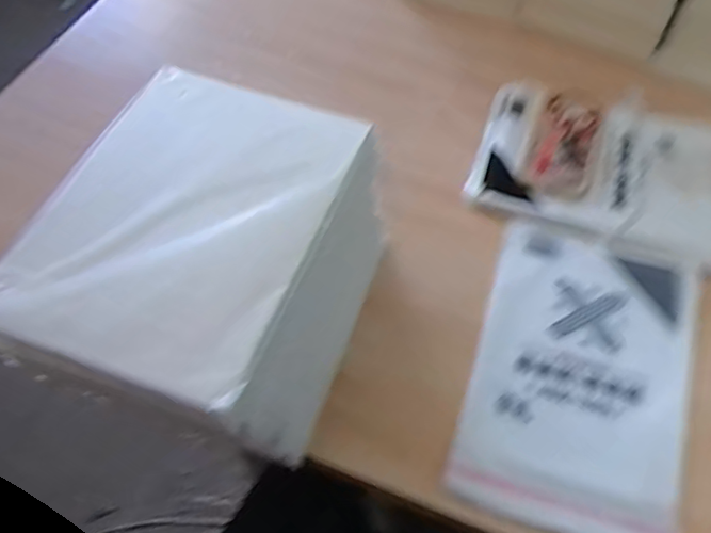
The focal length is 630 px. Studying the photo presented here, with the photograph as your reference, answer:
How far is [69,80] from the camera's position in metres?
0.88

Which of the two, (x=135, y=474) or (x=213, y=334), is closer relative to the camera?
(x=213, y=334)

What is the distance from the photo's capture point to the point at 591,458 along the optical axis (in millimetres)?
570

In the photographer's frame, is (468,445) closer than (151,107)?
No

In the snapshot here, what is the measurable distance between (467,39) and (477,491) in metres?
0.63

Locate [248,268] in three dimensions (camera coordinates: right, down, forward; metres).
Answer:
(-0.070, 0.001, 0.416)

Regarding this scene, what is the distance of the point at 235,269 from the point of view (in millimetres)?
417

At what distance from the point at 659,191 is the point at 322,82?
0.46 metres

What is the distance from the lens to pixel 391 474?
0.56 m

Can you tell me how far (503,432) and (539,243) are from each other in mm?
232

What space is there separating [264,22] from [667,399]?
0.68 metres

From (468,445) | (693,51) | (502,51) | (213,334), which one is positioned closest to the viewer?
(213,334)

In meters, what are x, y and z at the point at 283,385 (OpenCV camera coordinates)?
(-0.051, 0.084, 0.448)

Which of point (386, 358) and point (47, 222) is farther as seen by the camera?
point (386, 358)

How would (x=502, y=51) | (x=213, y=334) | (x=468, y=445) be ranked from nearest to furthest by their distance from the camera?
(x=213, y=334) < (x=468, y=445) < (x=502, y=51)

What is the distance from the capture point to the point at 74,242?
421mm

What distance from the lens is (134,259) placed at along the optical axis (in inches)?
16.50

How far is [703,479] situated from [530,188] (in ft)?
1.17

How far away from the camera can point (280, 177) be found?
18.64 inches

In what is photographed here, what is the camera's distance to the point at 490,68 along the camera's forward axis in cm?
93.8

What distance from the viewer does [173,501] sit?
1301 millimetres

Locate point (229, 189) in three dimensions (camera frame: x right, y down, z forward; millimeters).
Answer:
(-92, -57, 463)

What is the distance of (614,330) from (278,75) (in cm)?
53.0
